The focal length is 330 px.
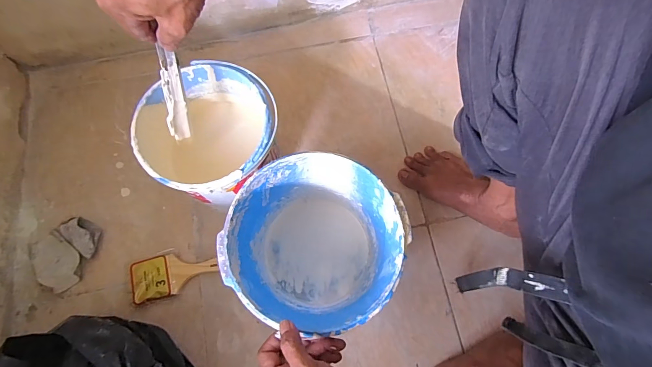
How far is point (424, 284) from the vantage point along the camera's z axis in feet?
1.84

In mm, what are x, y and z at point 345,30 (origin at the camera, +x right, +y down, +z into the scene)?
(40, -317, 690)

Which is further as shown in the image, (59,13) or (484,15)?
(59,13)

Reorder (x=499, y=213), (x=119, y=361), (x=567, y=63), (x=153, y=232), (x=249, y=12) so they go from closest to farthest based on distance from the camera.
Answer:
(x=567, y=63) → (x=119, y=361) → (x=499, y=213) → (x=153, y=232) → (x=249, y=12)

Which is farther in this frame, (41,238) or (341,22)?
(341,22)

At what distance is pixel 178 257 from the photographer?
0.56 metres

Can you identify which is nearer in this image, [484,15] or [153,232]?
[484,15]

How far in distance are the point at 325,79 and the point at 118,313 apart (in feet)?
1.78

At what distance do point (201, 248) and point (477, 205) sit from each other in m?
0.47

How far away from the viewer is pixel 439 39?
681mm

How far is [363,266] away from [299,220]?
134 mm

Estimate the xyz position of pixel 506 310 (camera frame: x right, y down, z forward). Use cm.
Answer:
(29.7, 20.8, 54.9)

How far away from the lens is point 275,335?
374mm

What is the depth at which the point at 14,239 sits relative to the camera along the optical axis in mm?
549

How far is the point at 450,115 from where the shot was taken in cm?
63.9

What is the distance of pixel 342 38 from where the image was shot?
685 mm

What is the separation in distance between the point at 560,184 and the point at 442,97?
1.172 ft

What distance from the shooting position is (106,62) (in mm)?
653

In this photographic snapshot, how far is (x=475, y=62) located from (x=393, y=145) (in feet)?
1.01

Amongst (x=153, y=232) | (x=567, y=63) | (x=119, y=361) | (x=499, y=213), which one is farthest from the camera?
(x=153, y=232)

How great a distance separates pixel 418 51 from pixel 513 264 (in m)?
0.44

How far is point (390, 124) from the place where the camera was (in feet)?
2.09

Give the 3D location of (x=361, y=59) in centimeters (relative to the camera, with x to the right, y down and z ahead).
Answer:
(7.2, -24.9, 67.2)
